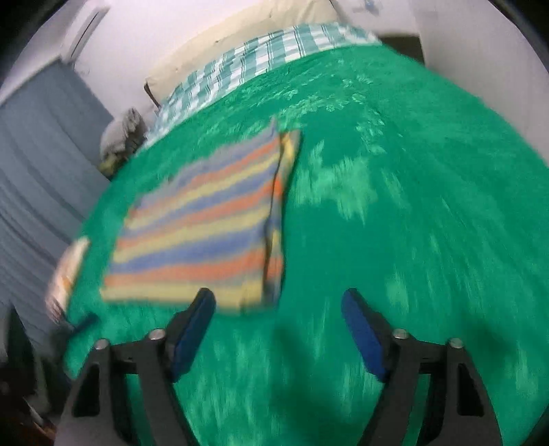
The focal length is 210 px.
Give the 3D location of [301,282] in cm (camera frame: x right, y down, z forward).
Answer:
(1.9, 3.7, 15.6)

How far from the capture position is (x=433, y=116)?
0.558ft

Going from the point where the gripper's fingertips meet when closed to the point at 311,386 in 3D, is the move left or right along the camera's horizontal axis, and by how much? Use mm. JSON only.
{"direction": "right", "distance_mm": 21}

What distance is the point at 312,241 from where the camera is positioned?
6.73 inches

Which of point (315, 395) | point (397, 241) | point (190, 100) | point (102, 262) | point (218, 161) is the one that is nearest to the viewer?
point (315, 395)

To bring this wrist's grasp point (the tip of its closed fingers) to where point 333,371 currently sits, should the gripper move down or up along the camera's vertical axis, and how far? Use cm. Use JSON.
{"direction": "down", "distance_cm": 5.1}

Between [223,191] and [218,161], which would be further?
[218,161]

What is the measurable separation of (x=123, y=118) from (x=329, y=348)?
247.1 cm

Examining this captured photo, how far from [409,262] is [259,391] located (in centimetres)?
13.9

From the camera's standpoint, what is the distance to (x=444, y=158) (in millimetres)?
142

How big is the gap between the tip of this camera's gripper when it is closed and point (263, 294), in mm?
39

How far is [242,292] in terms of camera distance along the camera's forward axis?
170 mm

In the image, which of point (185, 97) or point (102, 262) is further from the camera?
point (185, 97)

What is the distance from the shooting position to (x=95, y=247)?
492 mm

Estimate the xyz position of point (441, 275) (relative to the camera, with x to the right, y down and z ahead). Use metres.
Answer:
(0.108, 0.028, 0.106)

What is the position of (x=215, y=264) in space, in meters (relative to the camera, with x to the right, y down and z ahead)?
(-0.062, 0.032, 0.202)

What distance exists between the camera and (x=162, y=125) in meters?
1.216

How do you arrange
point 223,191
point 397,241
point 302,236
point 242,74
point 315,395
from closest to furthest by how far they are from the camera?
point 315,395, point 397,241, point 302,236, point 223,191, point 242,74

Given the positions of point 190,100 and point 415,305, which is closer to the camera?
point 415,305

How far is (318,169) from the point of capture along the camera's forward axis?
0.212 meters

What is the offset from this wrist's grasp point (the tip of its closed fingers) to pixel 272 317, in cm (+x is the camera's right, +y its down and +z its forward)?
(-0.4, 2.7, 2.1)

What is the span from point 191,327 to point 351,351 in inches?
3.81

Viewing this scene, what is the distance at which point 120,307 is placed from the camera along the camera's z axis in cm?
25.7

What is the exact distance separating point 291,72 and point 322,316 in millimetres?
693

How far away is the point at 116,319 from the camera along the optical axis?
24.8cm

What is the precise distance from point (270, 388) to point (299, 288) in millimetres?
79

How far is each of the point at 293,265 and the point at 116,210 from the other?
0.679 meters
